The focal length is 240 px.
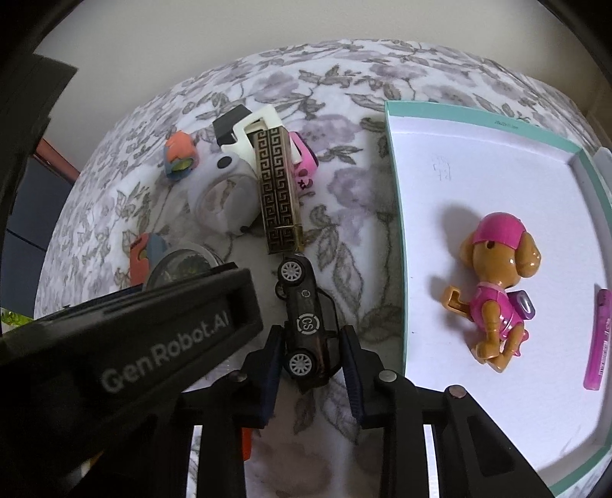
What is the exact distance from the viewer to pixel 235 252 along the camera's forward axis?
16.1 centimetres

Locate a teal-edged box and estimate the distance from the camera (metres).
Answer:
(428, 236), 0.129 metres

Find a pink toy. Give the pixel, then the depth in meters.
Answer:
[304,165], 0.151 meters

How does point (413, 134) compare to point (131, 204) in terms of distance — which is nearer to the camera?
point (413, 134)

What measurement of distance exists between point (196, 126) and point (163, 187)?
3.94 inches

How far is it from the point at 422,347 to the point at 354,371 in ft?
0.17

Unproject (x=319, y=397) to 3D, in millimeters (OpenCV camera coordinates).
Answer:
(5, 72, 119)

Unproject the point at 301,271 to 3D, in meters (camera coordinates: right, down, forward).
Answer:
(-0.004, 0.001, 0.115)

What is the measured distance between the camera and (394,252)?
13.4cm

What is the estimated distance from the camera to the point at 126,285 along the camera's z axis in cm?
18.4

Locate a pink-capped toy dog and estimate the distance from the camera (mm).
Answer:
(497,291), 87 mm

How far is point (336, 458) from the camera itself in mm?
104

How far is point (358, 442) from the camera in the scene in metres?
0.10

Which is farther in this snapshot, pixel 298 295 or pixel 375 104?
pixel 375 104

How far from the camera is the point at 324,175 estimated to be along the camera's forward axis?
0.16 metres

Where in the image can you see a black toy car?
(308, 325)

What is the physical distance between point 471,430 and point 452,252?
10.2 cm

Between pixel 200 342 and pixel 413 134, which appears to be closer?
pixel 200 342

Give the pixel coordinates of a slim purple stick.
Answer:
(597, 340)

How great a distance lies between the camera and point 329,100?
0.19 meters

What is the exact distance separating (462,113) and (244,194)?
0.587 feet

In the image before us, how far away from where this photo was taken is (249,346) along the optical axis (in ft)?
0.45
